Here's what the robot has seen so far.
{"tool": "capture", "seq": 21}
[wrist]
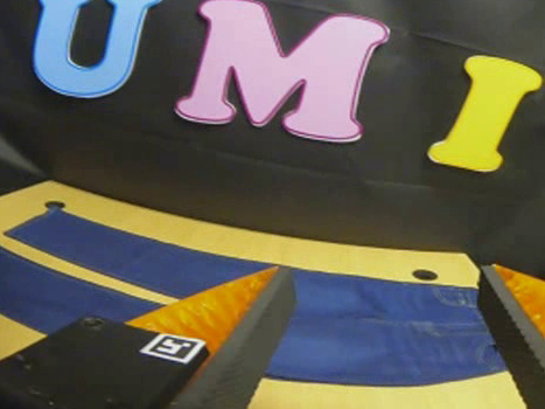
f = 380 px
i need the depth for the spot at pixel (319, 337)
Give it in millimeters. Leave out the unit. 517
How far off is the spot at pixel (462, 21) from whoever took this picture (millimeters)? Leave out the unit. 523
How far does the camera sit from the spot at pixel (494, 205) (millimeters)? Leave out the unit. 685
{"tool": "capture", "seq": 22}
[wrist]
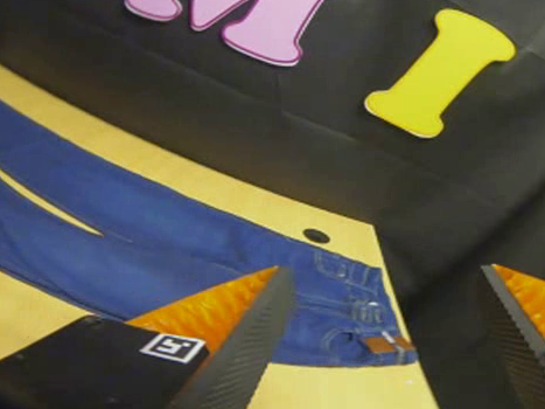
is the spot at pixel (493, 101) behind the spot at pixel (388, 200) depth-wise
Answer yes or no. no
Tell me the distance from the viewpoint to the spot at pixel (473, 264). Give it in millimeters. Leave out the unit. 709
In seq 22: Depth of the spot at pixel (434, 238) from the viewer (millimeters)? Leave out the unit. 738
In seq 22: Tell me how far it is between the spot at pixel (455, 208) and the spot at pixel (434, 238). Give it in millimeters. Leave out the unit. 92
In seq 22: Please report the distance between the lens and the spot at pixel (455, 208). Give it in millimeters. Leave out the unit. 691
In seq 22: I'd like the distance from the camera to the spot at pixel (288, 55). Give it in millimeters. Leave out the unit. 576
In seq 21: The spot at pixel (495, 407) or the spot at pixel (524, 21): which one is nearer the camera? spot at pixel (495, 407)
